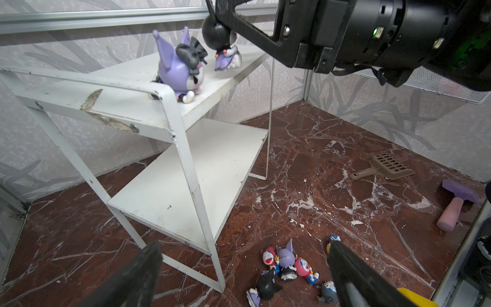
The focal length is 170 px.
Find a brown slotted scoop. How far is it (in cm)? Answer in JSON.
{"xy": [386, 166], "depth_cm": 52.3}
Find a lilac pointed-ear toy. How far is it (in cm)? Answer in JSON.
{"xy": [181, 74], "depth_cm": 12.8}
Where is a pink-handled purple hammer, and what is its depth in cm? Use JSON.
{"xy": [447, 216], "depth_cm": 39.9}
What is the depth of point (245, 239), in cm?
39.9
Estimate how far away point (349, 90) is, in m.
0.792
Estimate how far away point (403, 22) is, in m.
0.145
